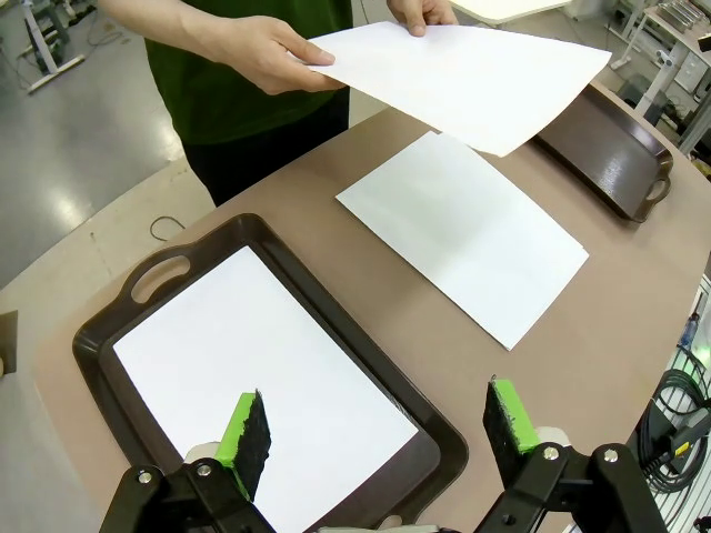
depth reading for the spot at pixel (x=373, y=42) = 379 millimeters.
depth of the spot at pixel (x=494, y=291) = 482 millimeters.
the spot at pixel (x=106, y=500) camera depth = 339 millimeters.
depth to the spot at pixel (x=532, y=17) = 2432 millimeters.
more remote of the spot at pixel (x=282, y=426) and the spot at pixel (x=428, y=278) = The spot at pixel (x=428, y=278).
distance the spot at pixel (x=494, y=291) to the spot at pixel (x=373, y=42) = 326 millimeters.
